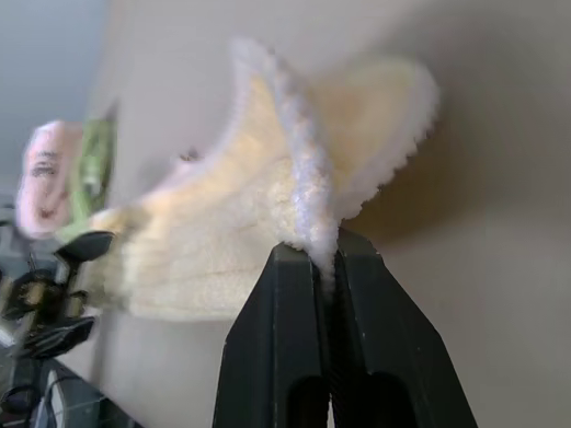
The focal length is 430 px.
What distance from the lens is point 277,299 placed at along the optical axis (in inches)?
2.74

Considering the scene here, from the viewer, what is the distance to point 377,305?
0.069m

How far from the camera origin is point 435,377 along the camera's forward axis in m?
0.062

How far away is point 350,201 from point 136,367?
33.6 cm

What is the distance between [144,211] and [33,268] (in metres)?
0.121

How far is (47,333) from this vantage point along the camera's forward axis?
1.059ft

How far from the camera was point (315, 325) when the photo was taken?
0.066m

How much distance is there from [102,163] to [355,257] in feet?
1.819

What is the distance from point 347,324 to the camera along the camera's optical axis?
0.068m

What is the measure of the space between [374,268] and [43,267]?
359 millimetres

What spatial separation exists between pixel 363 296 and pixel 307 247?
0.050 feet

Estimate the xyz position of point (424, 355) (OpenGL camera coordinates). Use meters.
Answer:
(0.020, -0.021, -0.064)

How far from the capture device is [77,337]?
0.329 m

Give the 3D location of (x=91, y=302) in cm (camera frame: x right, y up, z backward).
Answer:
(-17.1, -7.8, -37.4)

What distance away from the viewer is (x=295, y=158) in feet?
0.300

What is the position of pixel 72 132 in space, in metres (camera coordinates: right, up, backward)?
(-0.290, 0.111, -0.574)

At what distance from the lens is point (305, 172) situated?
0.088m
